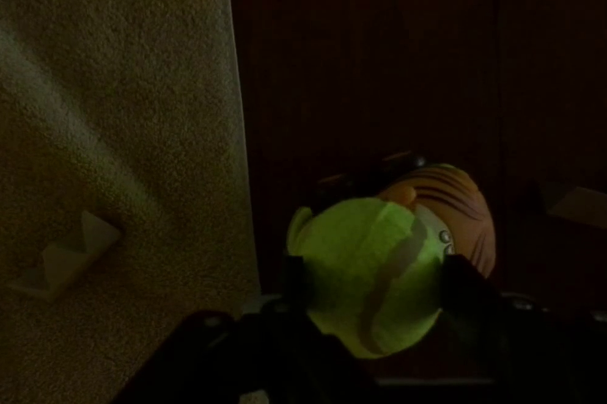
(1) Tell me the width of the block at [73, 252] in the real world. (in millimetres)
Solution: About 23 mm.
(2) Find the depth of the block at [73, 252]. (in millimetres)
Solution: About 253 mm.
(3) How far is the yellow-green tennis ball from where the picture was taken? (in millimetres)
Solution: About 159 mm.
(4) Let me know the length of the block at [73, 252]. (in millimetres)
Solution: About 59 mm.
